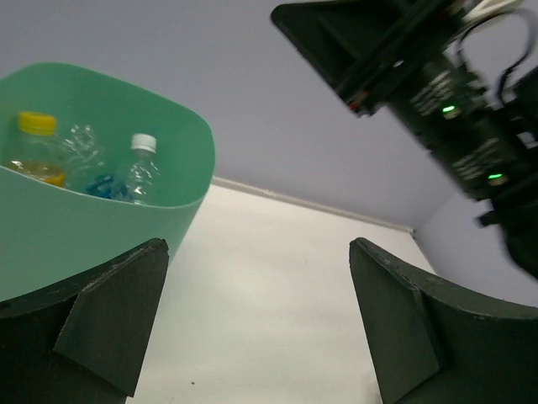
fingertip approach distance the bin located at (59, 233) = 70 millimetres
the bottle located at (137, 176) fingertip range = 322 millimetres
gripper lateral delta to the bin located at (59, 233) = Left: 167 millimetres
